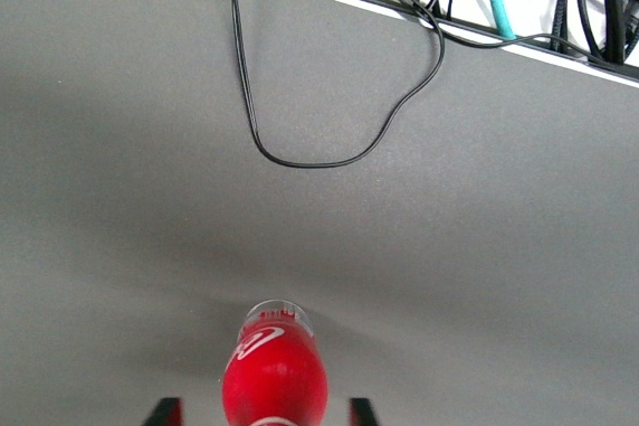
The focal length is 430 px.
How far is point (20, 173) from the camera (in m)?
0.294
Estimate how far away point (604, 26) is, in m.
0.298
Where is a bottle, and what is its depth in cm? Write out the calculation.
Pixel: (275, 390)
Endpoints: (226, 413), (323, 413)
Apparent size = 323 − 226 = 97 px
True size ≈ 4.1 cm
Distance = focal length × true size / apparent size = 430 × 4.1 / 97 = 18.2 cm
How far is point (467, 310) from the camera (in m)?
0.317
